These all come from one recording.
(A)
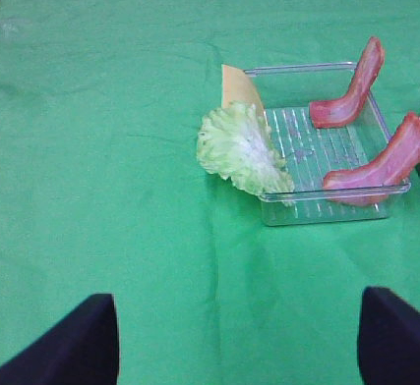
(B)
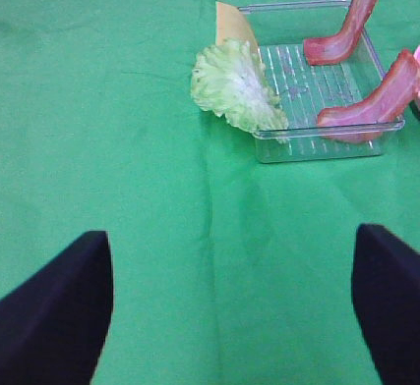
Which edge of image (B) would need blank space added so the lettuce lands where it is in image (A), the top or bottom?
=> Top
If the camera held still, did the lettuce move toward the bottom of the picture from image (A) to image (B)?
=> No
